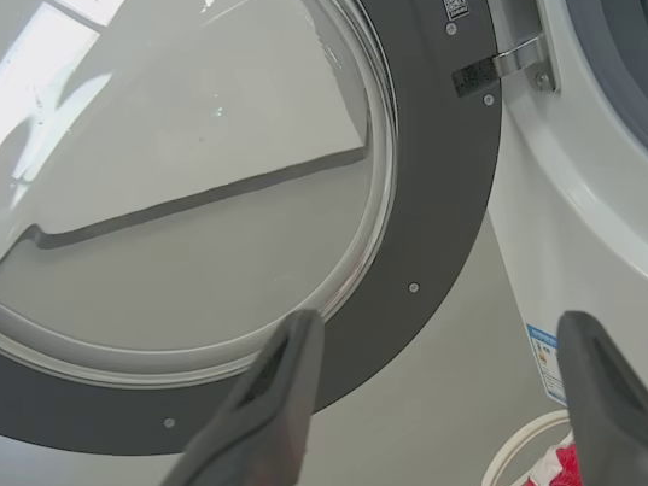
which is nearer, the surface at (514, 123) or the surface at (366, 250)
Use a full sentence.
Between the surface at (366, 250) and the surface at (514, 123), the nearer to the camera turns out to be the surface at (366, 250).
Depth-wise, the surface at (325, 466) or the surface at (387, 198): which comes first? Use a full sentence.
Of the surface at (325, 466) and the surface at (387, 198), the one in front from the camera's view is the surface at (387, 198).
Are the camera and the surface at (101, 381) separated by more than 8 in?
Yes
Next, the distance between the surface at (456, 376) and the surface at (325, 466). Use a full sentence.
The 3D distance between the surface at (456, 376) and the surface at (325, 466) comes to 7.5 in.
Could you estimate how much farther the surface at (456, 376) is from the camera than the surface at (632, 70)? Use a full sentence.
Relative to the surface at (632, 70), the surface at (456, 376) is further back by 15.7 in.
